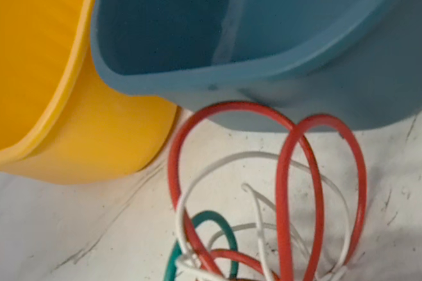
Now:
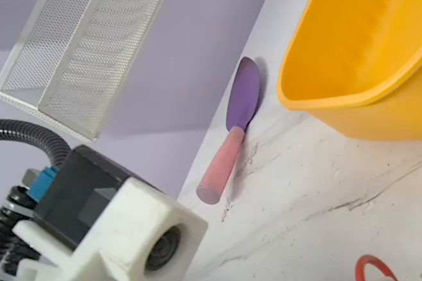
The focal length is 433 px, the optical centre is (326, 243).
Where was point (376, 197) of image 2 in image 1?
[96, 243]
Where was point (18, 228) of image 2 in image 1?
moved
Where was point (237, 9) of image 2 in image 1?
out of view
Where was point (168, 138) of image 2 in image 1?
out of view
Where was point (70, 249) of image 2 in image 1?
out of view
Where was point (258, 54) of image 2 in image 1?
out of view
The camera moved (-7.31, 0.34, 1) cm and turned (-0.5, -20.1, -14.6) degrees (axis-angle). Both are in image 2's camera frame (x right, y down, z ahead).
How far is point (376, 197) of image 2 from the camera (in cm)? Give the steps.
In image 1: (96, 243)
Lens distortion: small
Without the rotation = (96, 243) rotated by (0.5, 20.1, 14.6) degrees = (271, 206)
Disparity in x = 271 - 376 = -105 px
Pixels from centre = 271 - 326 = -55 px
Depth = (focal length × move right - pixels from centre × move ahead) / disparity = (433 × (-7.31) - (-55) × 1) / (-105) = (-3165.23 - (-55)) / (-105) = -3110.23 / (-105) = 29.6 cm
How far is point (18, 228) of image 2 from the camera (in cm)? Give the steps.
In image 1: it moved, so can't triangulate
Depth by eye ≈ 14.3 cm
